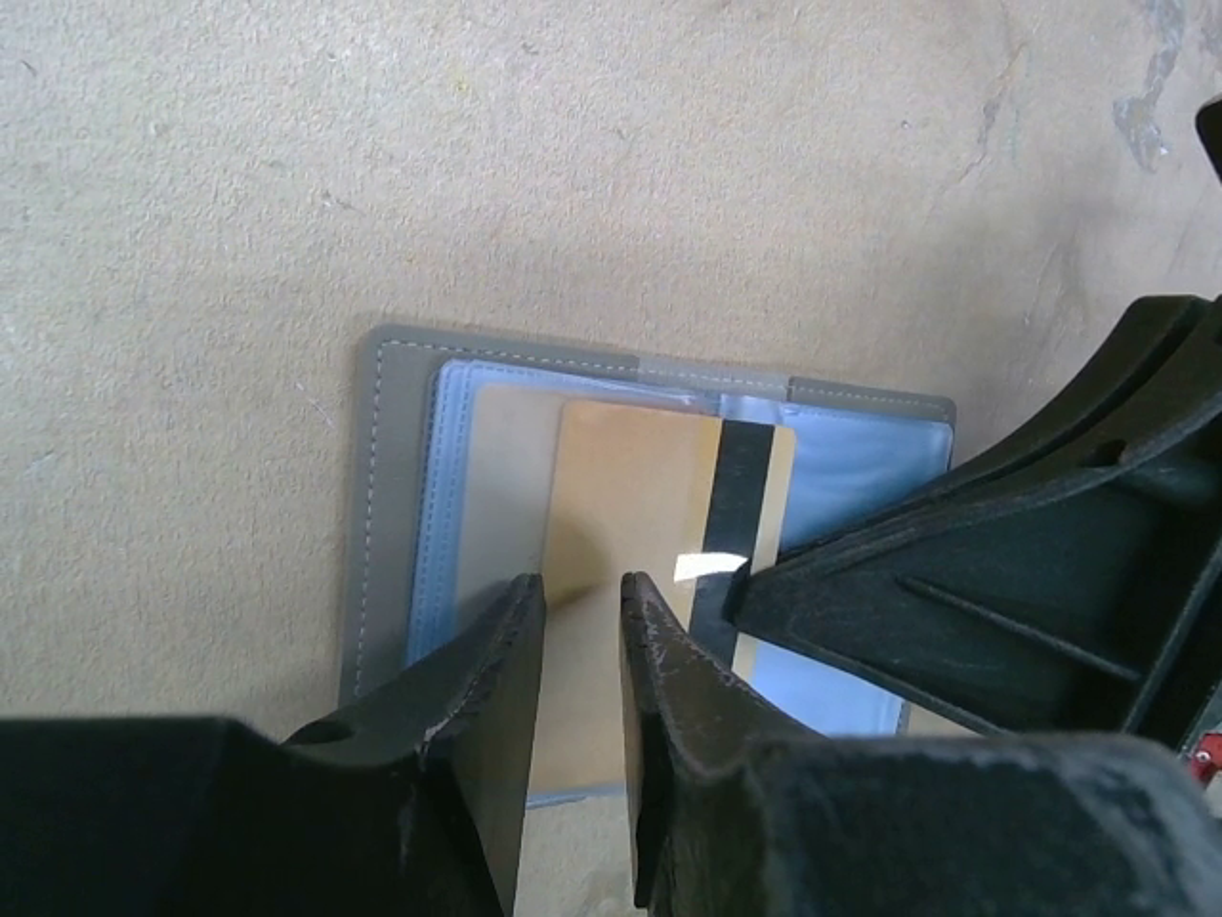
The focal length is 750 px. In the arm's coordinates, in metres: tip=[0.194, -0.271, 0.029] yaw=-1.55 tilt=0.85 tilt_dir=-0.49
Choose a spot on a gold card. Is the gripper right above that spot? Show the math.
Gold card: pixel (640, 476)
Where the gripper would land: (556, 577)
Offset right in the image ≈ 0.019 m
Offset up in the image ≈ 0.021 m
Image right, in the arm's axes = (cos(yaw), sin(yaw)) = (cos(-1.55), sin(-1.55)) = (0.021, -1.000)
Image up, in the arm's axes = (-sin(yaw), cos(yaw)) = (1.000, 0.021)
Move = offset right * image right + offset up * image up = 0.019 * (0.021, -1.000) + 0.021 * (1.000, 0.021) = (0.021, -0.019) m
Target = tip + move = (0.194, -0.271) + (0.021, -0.019) = (0.215, -0.290) m
Length of the move = sqrt(0.021^2 + (-0.019)^2) = 0.028 m
Lined up (within 0.02 m)? 0.028 >= 0.02, so no
